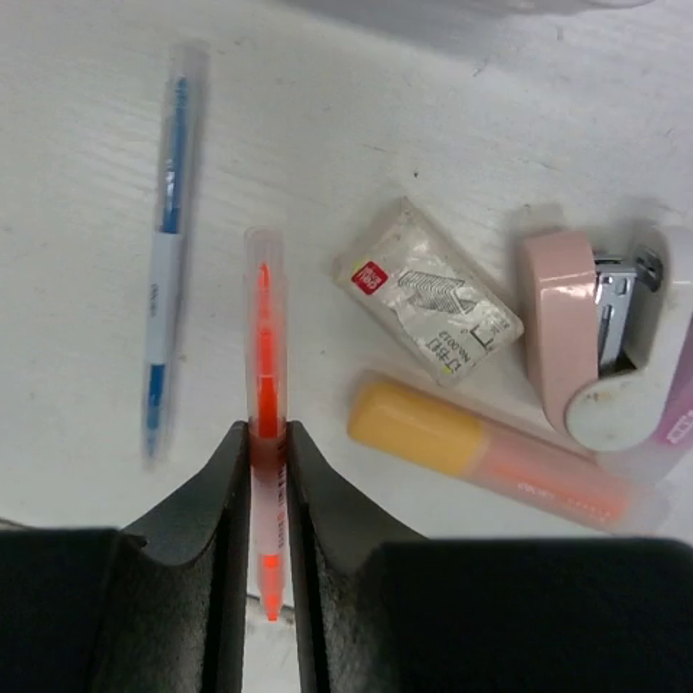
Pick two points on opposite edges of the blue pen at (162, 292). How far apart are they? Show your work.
Actual span ≈ 15.0 cm
Edge pixels: (145, 458), (189, 46)
Apparent span = sqrt((189 - 145)^2 + (458 - 46)^2) = 414 px
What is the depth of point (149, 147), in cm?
17.3
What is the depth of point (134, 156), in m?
0.175
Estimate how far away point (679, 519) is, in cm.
20.9
